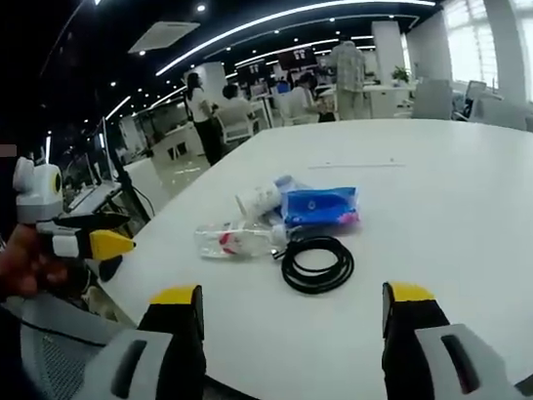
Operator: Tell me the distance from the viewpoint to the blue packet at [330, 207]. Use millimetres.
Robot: 375 millimetres.
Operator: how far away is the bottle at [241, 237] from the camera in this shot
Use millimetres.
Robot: 334 millimetres.
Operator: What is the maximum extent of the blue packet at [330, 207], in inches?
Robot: 5.3 inches.
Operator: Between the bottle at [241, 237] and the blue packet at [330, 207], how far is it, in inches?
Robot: 6.6 inches.
